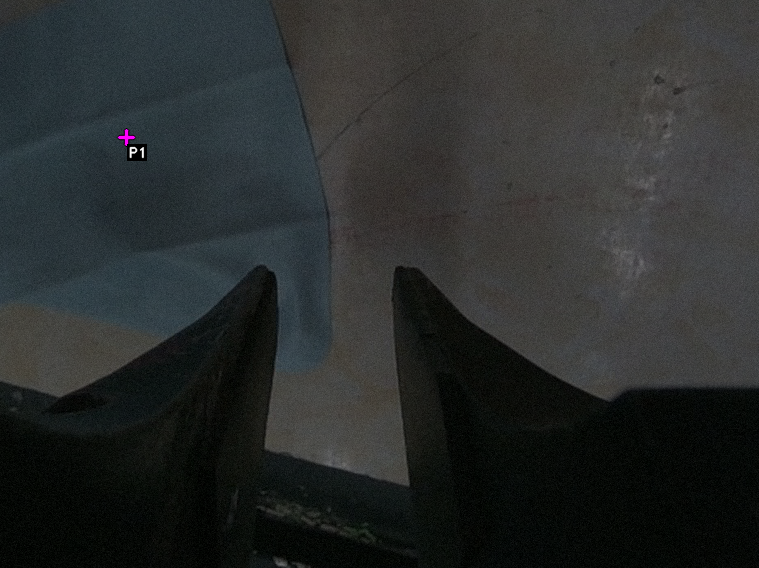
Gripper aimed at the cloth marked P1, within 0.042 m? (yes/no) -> No.
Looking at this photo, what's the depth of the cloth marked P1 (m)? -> 0.203 m.
